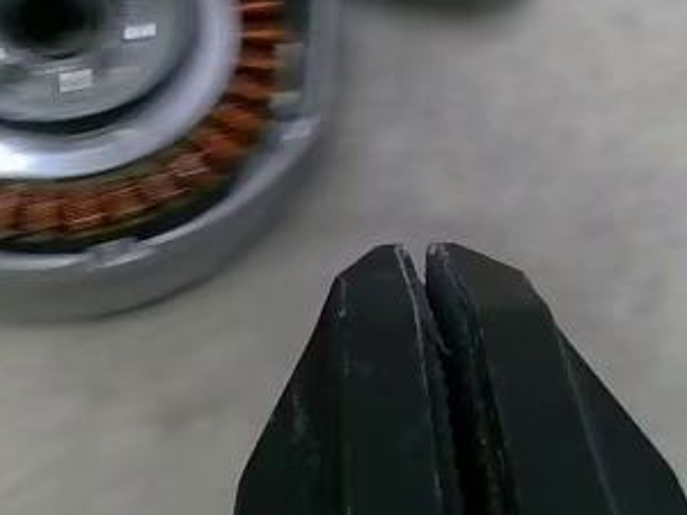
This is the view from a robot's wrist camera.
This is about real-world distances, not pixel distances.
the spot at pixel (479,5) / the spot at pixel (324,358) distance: 13.1 cm.
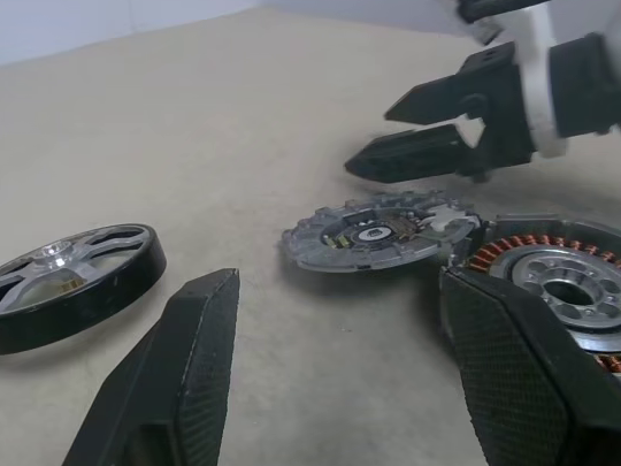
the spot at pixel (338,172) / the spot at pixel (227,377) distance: 22.9 cm.
